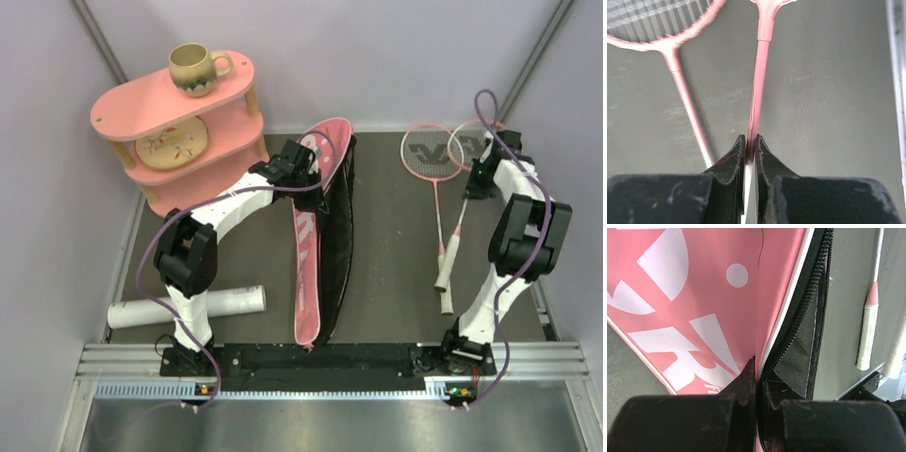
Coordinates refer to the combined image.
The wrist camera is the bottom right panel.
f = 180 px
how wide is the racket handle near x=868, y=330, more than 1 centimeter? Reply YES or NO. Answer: YES
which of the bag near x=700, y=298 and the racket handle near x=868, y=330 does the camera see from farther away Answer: racket handle
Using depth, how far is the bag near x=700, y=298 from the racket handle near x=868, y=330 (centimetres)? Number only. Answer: 36.2
